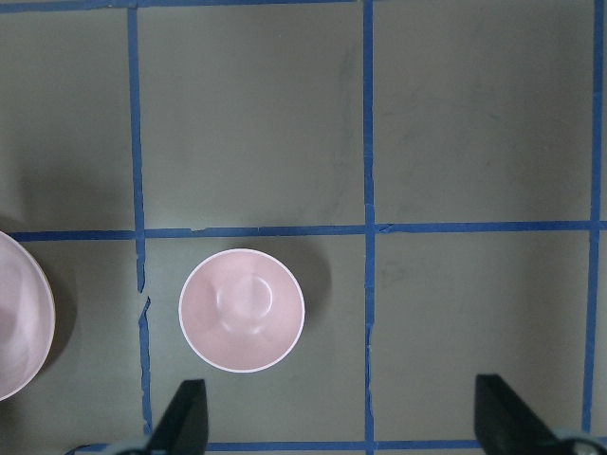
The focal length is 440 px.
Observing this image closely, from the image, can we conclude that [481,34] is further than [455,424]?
No

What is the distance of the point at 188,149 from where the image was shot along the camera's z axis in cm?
45.8

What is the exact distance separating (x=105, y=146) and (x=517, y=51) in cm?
43.4

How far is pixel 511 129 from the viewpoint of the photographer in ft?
1.48

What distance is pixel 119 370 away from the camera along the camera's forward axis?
0.47 m

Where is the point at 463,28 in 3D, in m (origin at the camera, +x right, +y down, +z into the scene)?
(0.161, -0.203, 0.445)

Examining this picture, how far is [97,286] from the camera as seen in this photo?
468 mm

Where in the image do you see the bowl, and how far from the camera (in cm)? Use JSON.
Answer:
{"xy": [242, 309], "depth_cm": 46.5}

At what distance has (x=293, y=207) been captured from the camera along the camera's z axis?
46.1 cm

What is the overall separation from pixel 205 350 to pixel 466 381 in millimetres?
276

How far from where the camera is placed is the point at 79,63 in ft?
1.49

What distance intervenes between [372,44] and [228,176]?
20.0 cm

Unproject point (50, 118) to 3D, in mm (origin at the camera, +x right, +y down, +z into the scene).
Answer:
(-264, -115, 457)

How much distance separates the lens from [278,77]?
0.45m

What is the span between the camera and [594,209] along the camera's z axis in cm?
45.6

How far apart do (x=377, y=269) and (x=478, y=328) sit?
12.5 centimetres

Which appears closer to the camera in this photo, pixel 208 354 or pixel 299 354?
pixel 208 354
